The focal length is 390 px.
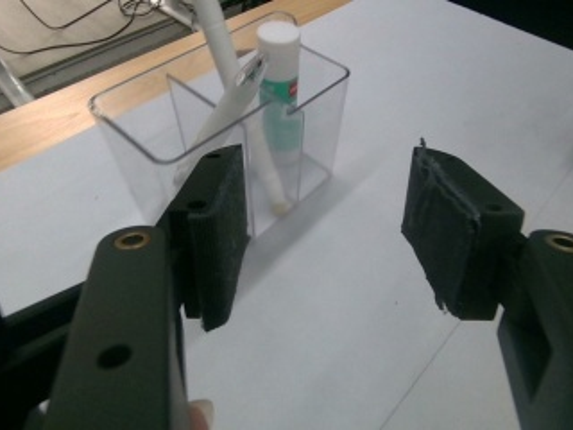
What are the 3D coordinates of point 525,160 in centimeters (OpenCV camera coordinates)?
(19.1, -4.4, 30.2)

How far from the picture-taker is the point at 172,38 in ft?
5.329

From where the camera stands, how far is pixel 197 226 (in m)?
0.081

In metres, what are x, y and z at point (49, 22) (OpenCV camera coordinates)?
(-0.997, -0.811, 1.662)

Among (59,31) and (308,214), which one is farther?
(59,31)

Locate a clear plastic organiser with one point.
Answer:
[136, 135]

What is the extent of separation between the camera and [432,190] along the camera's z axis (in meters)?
0.097

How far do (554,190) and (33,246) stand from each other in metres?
0.363

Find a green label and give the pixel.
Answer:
(278, 90)

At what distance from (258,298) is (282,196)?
64 mm

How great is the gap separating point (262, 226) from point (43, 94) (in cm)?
146.6

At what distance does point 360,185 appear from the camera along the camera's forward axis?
28.2 cm

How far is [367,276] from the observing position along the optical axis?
0.236 m

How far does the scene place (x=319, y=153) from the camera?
9.76 inches

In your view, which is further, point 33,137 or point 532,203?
point 33,137

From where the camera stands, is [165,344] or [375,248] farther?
[375,248]

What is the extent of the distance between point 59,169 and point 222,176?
0.245 m

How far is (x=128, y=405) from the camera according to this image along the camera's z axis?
0.153 ft

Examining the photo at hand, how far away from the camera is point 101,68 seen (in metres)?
1.471

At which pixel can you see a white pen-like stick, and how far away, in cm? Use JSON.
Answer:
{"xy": [235, 99], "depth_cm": 16.2}
